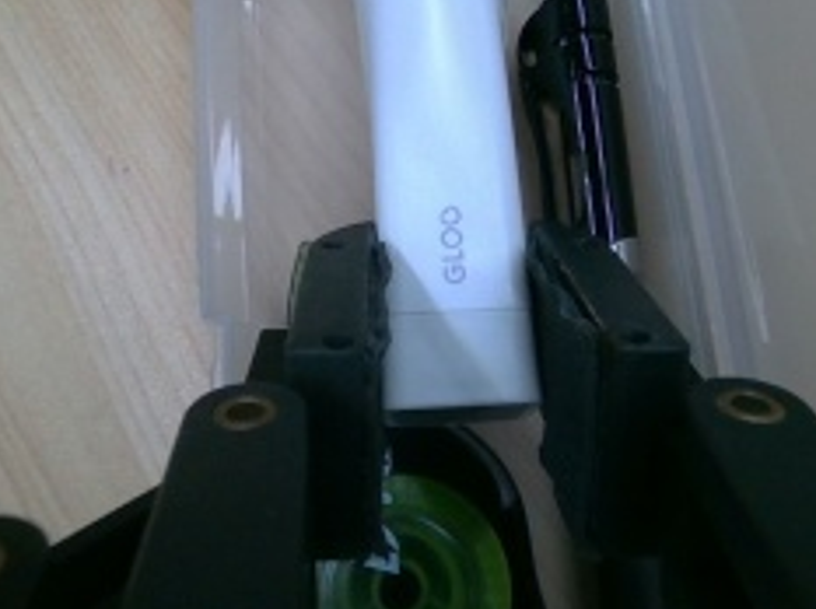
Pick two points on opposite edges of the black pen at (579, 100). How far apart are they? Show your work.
Real size ≈ 1.5 cm
Endpoints: (526, 108), (616, 96)
Size in the image = √((616 − 526)² + (108 − 96)²) = 91 px
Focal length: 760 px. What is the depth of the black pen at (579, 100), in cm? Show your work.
Depth = focal length × real size / size in the image = 760 × 1.5 / 91 = 12.5 cm
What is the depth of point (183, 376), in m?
0.13
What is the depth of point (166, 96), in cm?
14.1
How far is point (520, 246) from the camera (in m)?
0.10
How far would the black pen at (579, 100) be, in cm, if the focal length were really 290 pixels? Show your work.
Depth = focal length × real size / size in the image = 290 × 1.5 / 91 = 4.8 cm
